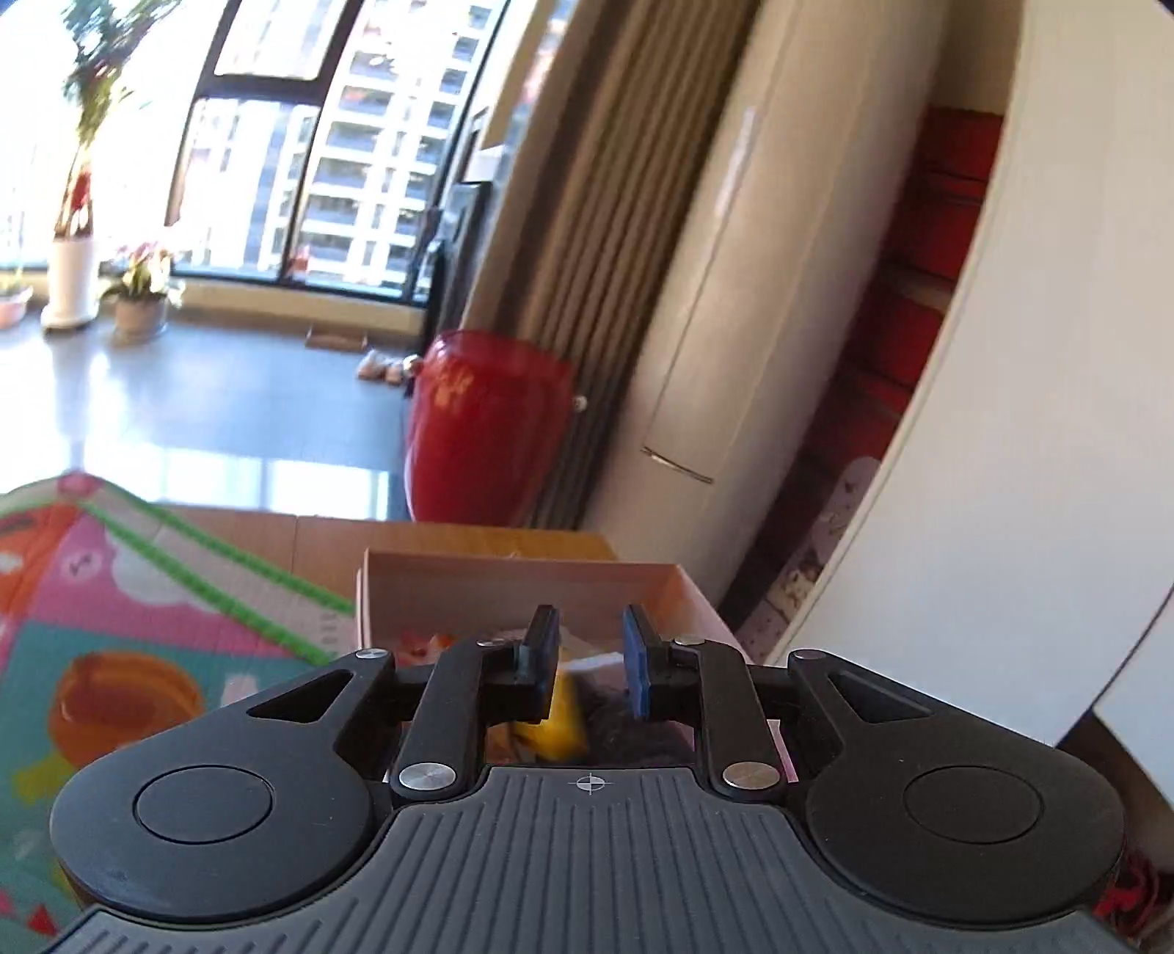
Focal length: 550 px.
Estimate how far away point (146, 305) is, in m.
1.691
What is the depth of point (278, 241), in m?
2.221
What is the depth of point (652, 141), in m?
0.861
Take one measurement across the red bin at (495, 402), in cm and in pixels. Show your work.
Physical size ~ 25.3 cm
Edge pixels: (410, 420), (560, 442)
Apparent size = sqrt((560 - 410)**2 + (442 - 420)**2) = 152 px
